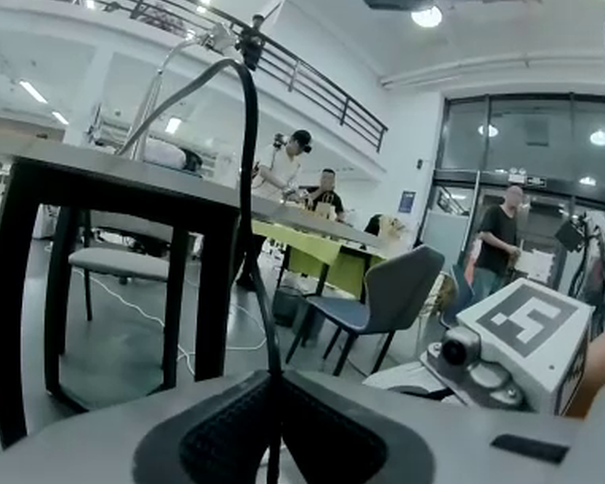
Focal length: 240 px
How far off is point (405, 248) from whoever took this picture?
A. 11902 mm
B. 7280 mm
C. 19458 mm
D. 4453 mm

D.

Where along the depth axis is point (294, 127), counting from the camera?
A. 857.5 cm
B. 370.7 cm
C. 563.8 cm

B.

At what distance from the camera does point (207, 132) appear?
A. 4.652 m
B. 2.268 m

A.

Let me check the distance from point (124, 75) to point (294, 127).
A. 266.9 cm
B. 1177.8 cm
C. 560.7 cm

A.

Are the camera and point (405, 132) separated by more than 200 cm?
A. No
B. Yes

B.

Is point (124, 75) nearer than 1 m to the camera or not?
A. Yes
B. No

B.

